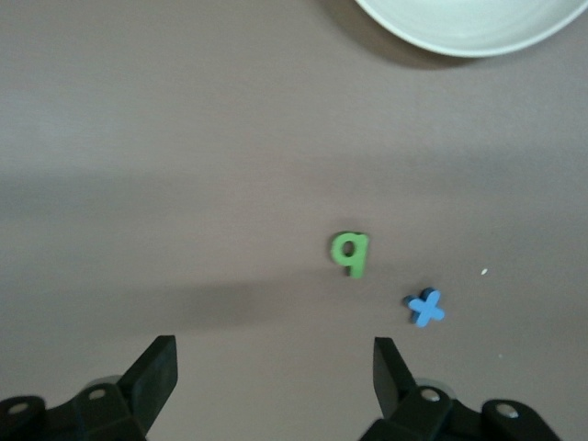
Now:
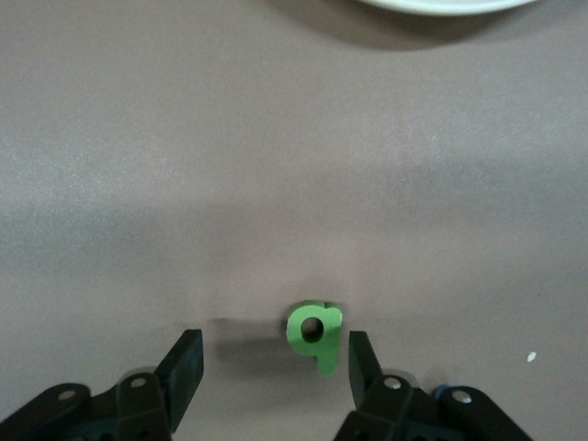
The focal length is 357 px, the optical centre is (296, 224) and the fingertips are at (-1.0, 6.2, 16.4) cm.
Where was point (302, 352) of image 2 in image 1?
[340, 262]
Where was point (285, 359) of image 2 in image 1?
[327, 267]
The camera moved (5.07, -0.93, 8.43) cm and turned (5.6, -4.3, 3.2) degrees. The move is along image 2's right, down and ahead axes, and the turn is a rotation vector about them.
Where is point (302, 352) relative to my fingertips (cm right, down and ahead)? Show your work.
Same point in image 1: (340, 262)
Lens distortion: small
Corrected for the turn = (340, 262) rotated by (-5.6, 4.3, -3.2) degrees = (372, 295)
Parallax in x = 372 - 302 = 70 px
Pixels from centre = 372 - 296 = 76 px
Depth = (focal length * move right - pixels from centre * move ahead) / parallax = (357 * 5.07 - 76 * 8.43) / 70 = (1809.99 - 640.68) / 70 = 1169.31 / 70 = 16.7 cm
Right of the camera = (x - centre x) * depth / focal length = (302 - 296) * 16.7 / 357 = 0.3 cm
Down from the camera = (y - centre y) * depth / focal length = (352 - 224) * 16.7 / 357 = 6.0 cm
Offset = (right, down, depth) - fingertips = (0.3, 6.0, 16.7) - (-1.0, 6.2, 16.4) = (1.3, -0.2, 0.3) cm
Would closing now pinch that exact spot? yes
